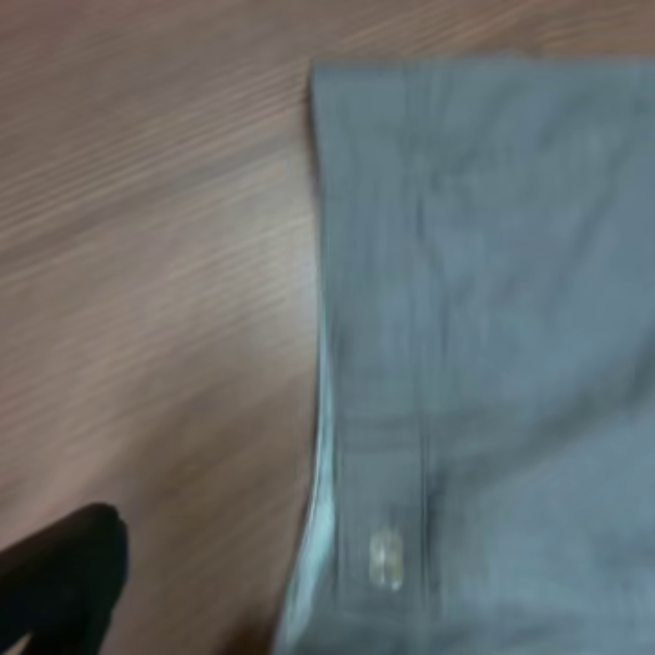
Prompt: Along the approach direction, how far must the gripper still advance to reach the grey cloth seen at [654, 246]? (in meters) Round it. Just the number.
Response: 0.21

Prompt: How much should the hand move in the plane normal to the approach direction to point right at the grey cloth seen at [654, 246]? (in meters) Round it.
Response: right: 0.12, down: 0.02

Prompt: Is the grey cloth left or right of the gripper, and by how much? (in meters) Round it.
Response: right: 0.12

